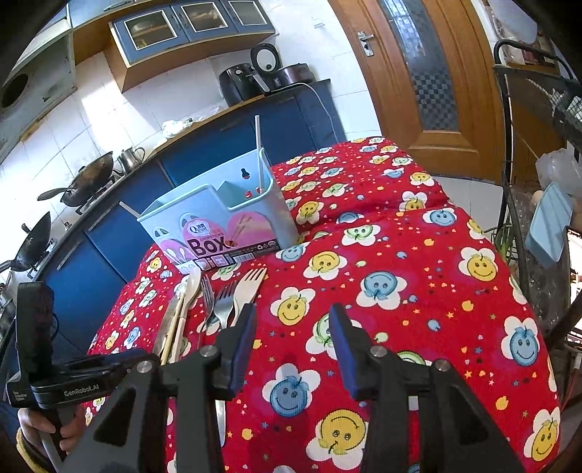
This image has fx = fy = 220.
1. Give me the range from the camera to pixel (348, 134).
~1.441 m
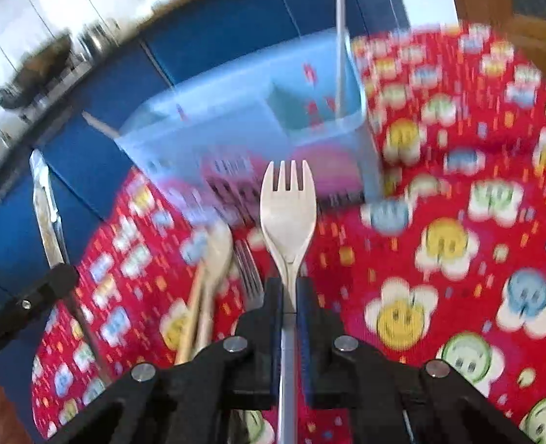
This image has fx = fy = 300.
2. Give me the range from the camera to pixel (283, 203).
~0.140 m
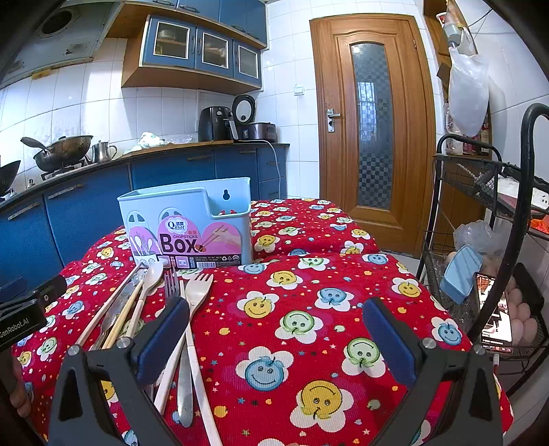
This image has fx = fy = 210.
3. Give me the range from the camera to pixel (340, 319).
~0.167 m
